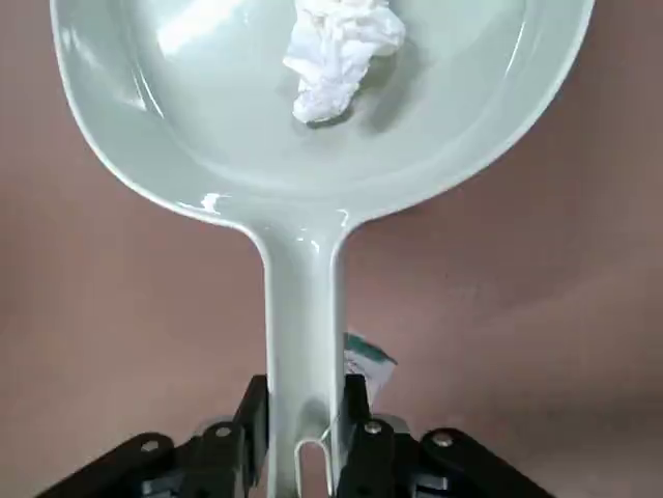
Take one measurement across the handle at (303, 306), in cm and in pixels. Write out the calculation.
True size ≈ 8.1 cm
Endpoints: (299, 223), (310, 441)
Size in pixels = √((310 − 299)² + (441 − 223)²) = 218 px
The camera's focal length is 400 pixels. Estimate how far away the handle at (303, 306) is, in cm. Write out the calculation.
Depth = focal length × true size / size in pixels = 400 × 8.1 / 218 = 14.9 cm
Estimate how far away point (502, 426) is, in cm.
30.9
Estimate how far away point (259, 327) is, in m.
0.337
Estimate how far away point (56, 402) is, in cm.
39.4
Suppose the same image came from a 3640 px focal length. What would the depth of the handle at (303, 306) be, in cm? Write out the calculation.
Depth = focal length × true size / size in pixels = 3640 × 8.1 / 218 = 135.2 cm
